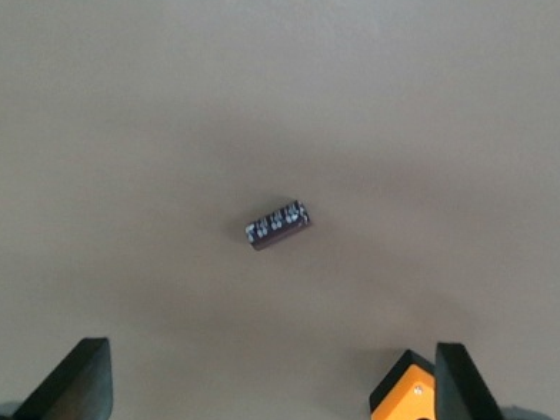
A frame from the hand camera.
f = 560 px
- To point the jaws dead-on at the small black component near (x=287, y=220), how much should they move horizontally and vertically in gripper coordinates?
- To line the gripper up with the small black component near (x=287, y=220) in its own frame, it should move 1 cm left and 5 cm down.
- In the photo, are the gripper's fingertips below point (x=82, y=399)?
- No.
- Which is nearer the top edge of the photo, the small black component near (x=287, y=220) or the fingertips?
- The small black component near (x=287, y=220) is nearer the top of the photo than the fingertips.
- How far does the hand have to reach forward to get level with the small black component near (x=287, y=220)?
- The approach depth from the fingertips to the small black component near (x=287, y=220) is about 39 cm.
